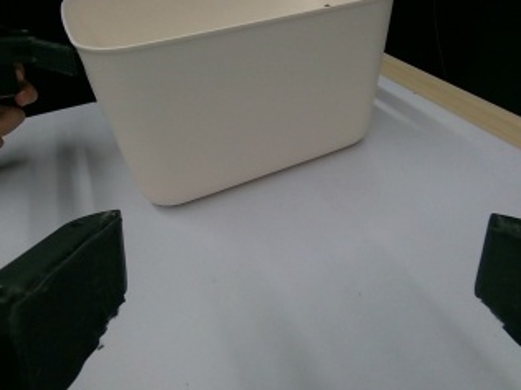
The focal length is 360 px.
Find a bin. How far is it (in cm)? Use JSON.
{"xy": [232, 78], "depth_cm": 26.3}
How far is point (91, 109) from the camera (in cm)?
48.0
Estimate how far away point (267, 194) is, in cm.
33.3
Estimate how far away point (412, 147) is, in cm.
36.9
